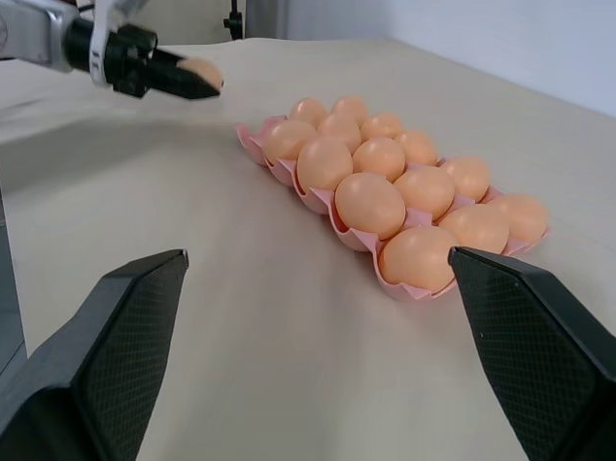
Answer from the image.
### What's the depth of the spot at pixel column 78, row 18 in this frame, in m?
0.329m or so.

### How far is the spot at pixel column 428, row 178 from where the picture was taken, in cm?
27.7cm.

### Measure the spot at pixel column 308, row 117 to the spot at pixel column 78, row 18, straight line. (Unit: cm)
They're about 21.9cm apart.

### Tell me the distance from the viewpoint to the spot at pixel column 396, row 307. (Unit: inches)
It's about 9.2in away.

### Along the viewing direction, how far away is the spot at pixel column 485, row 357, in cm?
I'd estimate 8.6cm.

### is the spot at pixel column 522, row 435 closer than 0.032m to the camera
no

